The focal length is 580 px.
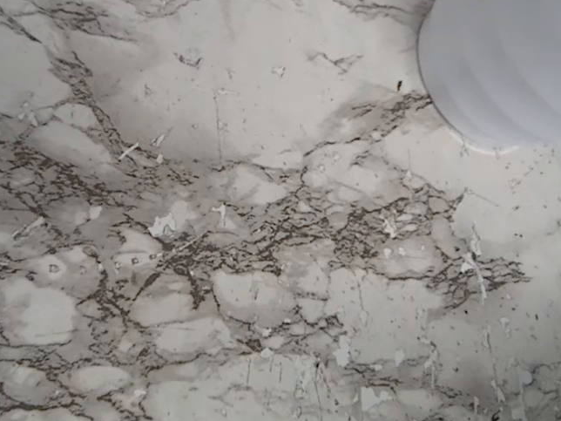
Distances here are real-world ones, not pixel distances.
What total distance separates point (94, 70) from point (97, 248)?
0.250 ft

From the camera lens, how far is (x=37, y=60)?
244 millimetres

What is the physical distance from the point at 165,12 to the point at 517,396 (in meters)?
0.254

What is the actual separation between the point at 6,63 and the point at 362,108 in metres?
0.180

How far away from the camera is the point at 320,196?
295mm

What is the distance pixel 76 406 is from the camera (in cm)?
22.6

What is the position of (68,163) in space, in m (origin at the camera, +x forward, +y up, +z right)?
(0.241, 0.019, -0.092)

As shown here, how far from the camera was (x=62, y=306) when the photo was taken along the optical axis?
23.0 cm

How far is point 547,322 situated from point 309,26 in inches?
7.80

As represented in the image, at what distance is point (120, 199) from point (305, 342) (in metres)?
0.104

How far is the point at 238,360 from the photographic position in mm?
259

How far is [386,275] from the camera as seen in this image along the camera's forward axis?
0.994ft

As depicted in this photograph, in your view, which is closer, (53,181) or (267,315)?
(53,181)

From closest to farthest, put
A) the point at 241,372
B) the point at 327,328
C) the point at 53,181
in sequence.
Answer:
the point at 53,181 < the point at 241,372 < the point at 327,328

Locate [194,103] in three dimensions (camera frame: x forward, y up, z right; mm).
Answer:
(274, 48, -42)

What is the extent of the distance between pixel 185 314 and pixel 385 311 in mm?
102

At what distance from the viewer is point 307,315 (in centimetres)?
27.9

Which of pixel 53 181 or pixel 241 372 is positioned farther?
pixel 241 372

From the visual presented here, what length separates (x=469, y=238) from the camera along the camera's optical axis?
0.331 meters

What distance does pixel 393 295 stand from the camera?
11.90 inches

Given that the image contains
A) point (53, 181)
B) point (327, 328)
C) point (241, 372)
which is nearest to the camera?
point (53, 181)

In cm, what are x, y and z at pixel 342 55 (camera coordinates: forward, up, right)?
(31.8, 7.9, 3.2)
